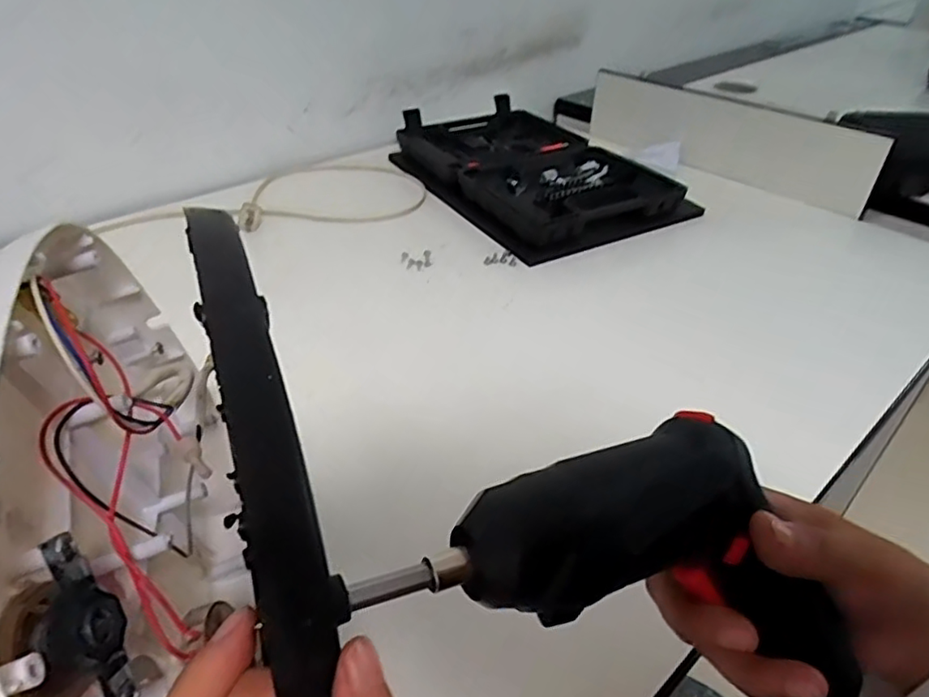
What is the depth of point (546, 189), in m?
0.74
